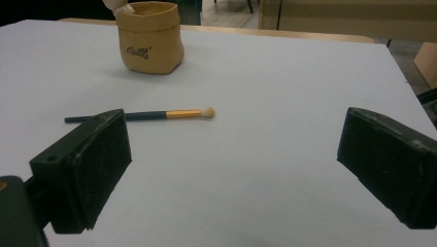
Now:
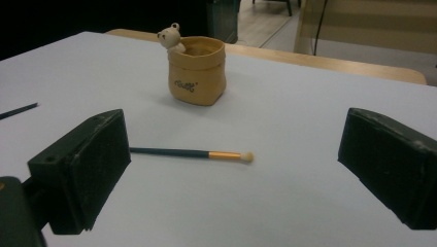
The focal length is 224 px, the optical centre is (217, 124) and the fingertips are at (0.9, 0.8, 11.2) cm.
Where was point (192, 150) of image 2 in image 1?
[148, 112]
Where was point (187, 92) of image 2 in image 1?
[141, 59]
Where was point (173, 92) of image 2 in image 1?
[127, 62]
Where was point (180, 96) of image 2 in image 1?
[135, 65]
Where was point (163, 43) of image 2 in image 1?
[109, 4]
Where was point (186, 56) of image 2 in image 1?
[134, 16]
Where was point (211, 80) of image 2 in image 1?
[166, 44]
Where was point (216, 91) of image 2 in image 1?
[173, 57]
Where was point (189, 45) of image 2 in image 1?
[139, 11]
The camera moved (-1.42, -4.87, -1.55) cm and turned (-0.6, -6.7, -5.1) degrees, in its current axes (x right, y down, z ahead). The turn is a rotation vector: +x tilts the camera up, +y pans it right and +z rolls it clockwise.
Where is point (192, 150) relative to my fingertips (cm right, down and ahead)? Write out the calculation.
Same point in image 1: (148, 112)
Lens distortion: small
Corrected for the turn = (148, 112) rotated by (0.6, 6.7, 5.1) degrees = (177, 105)
Disparity in y = 105 − 150 = -45 px
Pixels from centre = 105 − 124 = -19 px
Depth = (focal length × move down − pixels from centre × move ahead) / disparity = (224 × (-4.87) − (-19) × (-1.55)) / (-45) = (-1090.88 − 29.45) / (-45) = -1120.33 / (-45) = 24.9 cm
Right of the camera = (x − centre x) × depth / focal length = (192 − 217) × 24.9 / 224 = -2.8 cm
Down from the camera = (y − centre y) × depth / focal length = (150 − 124) × 24.9 / 224 = 2.9 cm
From the fingertips = (right, down, depth) − fingertips = (-2.8, 2.9, 24.9) − (0.9, 0.8, 11.2) = (-3.7, 2.1, 13.7) cm
Would the fingertips close on that exact spot? no
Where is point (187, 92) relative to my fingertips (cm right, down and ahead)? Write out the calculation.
Same point in image 1: (141, 59)
Lens distortion: small
Corrected for the turn = (141, 59) rotated by (0.6, 6.7, 5.1) degrees = (175, 53)
Disparity in y = 53 − 92 = -39 px
Pixels from centre = 53 − 124 = -71 px
Depth = (focal length × move down − pixels from centre × move ahead) / disparity = (224 × (-4.87) − (-71) × (-1.55)) / (-39) = (-1090.88 − 110.05) / (-39) = -1200.93 / (-39) = 30.8 cm
Right of the camera = (x − centre x) × depth / focal length = (187 − 217) × 30.8 / 224 = -4.1 cm
Down from the camera = (y − centre y) × depth / focal length = (92 − 124) × 30.8 / 224 = -4.4 cm
From the fingertips = (right, down, depth) − fingertips = (-4.1, -4.4, 30.8) − (0.9, 0.8, 11.2) = (-5.0, -5.2, 19.6) cm
Would the fingertips close on that exact spot? no
